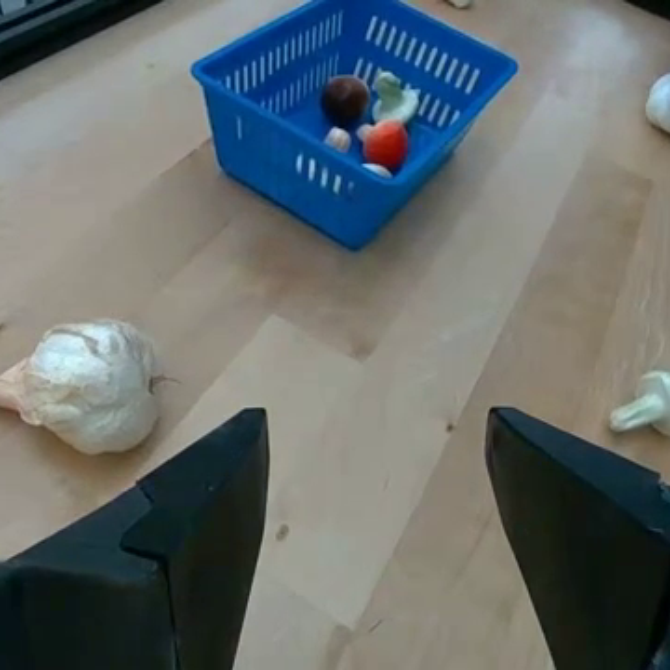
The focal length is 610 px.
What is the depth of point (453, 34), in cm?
34.1
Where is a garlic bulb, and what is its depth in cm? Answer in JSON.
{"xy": [77, 389], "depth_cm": 18.7}
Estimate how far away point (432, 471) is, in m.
0.240
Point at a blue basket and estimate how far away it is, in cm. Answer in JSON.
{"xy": [358, 38], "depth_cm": 36.7}
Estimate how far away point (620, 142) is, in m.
0.417
